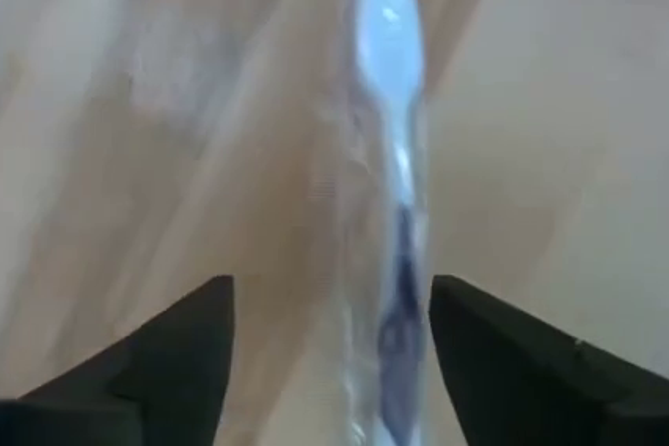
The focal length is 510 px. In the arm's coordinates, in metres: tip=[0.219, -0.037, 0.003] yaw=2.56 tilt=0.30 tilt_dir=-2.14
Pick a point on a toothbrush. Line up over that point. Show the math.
Toothbrush: pixel (388, 21)
Spot straight below the gripper: (335, 279)
Offset right in the picture ≈ 0.013 m
Offset up in the picture ≈ 0.065 m
Picture right, in the arm's axes = (cos(yaw), sin(yaw)) = (cos(2.56), sin(2.56)) = (-0.836, 0.549)
Picture up, in the arm's axes = (-sin(yaw), cos(yaw)) = (-0.549, -0.836)
Move = offset right × picture right + offset up × picture up = 0.013 × (-0.836, 0.549) + 0.065 × (-0.549, -0.836) = (-0.047, -0.047) m
Target = tip + move = (0.219, -0.037) + (-0.047, -0.047) = (0.172, -0.084) m
Distance to move = √((-0.047)² + (-0.047)²) = 0.066 m
Lined up before the move (within 0.02 m)? 0.066 ≥ 0.02, so no
